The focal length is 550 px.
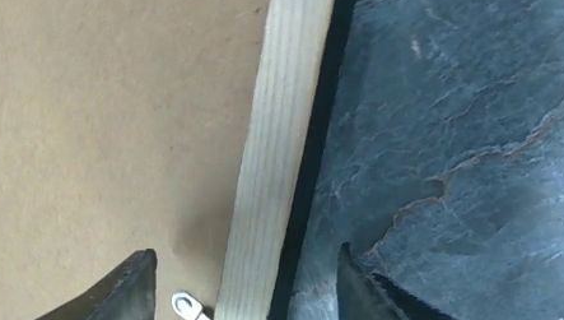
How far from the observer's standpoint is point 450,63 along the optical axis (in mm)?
135

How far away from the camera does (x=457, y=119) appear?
0.137 meters

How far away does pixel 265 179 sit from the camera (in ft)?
0.468

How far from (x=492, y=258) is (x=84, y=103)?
0.123m

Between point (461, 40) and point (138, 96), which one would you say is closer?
point (461, 40)

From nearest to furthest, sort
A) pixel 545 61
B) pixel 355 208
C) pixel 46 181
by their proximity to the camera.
pixel 545 61, pixel 355 208, pixel 46 181

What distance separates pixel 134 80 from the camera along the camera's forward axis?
0.521 ft

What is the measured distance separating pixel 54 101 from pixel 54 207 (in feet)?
0.112

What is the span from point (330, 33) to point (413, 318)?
7.0cm

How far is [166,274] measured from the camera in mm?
165

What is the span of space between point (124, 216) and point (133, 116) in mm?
31

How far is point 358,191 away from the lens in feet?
0.486

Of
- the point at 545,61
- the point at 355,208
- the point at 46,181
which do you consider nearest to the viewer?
the point at 545,61

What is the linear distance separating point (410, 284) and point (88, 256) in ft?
0.327

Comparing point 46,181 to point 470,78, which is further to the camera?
point 46,181

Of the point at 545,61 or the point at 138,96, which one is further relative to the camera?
the point at 138,96

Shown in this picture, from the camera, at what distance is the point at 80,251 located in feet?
0.567

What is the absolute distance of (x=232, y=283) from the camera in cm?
15.2

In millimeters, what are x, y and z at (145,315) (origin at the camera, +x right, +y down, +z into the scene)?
(-32, 36, 124)

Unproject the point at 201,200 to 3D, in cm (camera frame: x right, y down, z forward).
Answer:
(-2.3, 1.2, 15.8)

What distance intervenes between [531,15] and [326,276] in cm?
8.3

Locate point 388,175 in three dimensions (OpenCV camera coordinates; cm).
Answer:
(2.8, 0.4, 14.5)

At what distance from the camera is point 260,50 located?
0.143 meters
